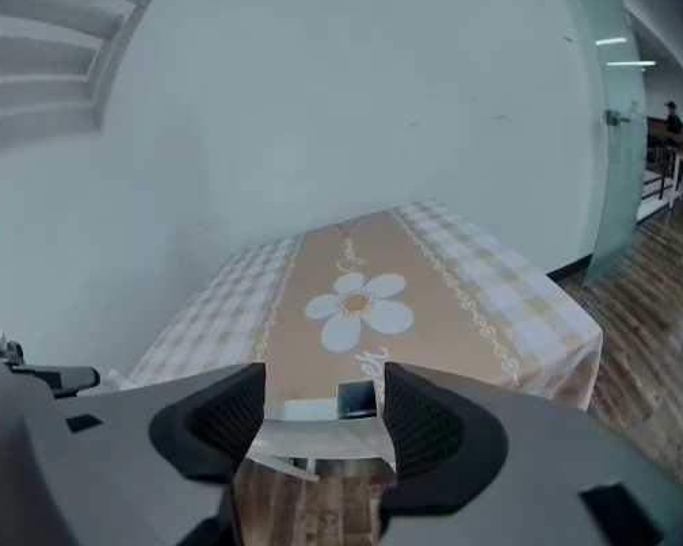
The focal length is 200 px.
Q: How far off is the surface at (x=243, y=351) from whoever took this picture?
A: Around 0.303 meters.
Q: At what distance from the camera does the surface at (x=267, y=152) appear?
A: Around 0.633 meters.
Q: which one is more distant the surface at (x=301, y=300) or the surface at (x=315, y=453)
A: The surface at (x=301, y=300).
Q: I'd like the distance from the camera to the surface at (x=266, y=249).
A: Around 0.676 meters.
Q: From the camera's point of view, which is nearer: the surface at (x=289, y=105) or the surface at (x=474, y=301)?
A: The surface at (x=474, y=301).
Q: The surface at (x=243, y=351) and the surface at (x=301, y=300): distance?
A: Around 0.138 meters.
